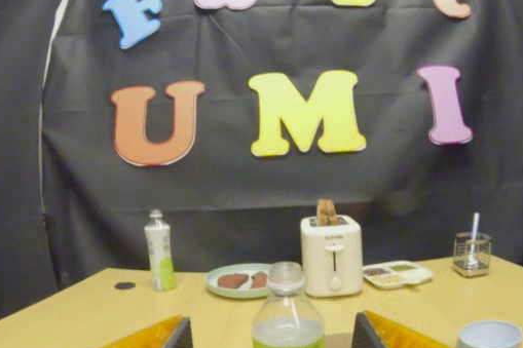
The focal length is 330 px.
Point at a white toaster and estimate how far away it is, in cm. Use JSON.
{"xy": [333, 243], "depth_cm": 62.6}
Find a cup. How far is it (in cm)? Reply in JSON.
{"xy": [488, 338], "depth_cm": 26.4}
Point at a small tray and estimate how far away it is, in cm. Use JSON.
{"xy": [393, 274], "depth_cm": 70.4}
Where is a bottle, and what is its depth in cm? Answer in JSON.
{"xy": [288, 322], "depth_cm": 22.9}
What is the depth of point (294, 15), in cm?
94.7
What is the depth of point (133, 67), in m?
0.94
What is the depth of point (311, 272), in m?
0.65
